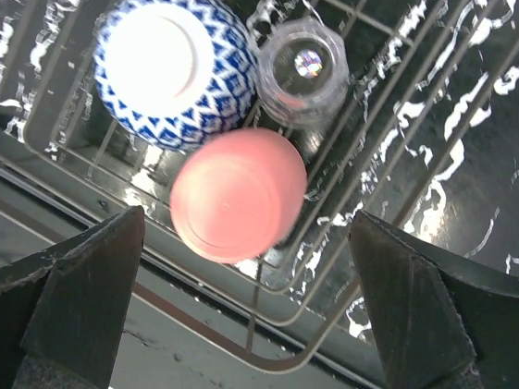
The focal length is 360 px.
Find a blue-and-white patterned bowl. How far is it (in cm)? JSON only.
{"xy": [175, 72], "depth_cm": 21.2}
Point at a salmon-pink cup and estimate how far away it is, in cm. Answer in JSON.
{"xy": [237, 195], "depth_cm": 16.1}
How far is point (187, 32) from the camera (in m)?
0.213
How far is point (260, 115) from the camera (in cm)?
28.7
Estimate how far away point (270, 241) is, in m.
0.167
